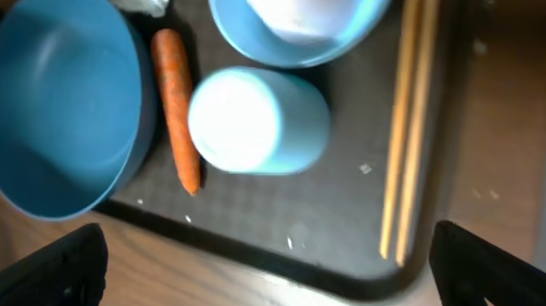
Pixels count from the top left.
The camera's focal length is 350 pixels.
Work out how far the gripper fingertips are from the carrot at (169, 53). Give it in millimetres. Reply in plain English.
Straight-line range from the fingertips to the carrot at (169, 53): 218 mm.
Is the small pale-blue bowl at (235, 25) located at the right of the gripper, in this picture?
no
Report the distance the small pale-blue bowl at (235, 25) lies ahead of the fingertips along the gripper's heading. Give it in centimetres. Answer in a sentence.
In the gripper's forward direction, the gap from the tips to the small pale-blue bowl at (235, 25) measures 17.9 cm.
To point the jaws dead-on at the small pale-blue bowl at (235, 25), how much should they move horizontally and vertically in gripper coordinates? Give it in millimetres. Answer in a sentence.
The sideways and vertical offset from the gripper's axis to the small pale-blue bowl at (235, 25) is 18 mm to the left and 34 mm up.
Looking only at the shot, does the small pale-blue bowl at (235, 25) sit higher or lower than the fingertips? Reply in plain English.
In the shot, the small pale-blue bowl at (235, 25) appears higher than the fingertips.
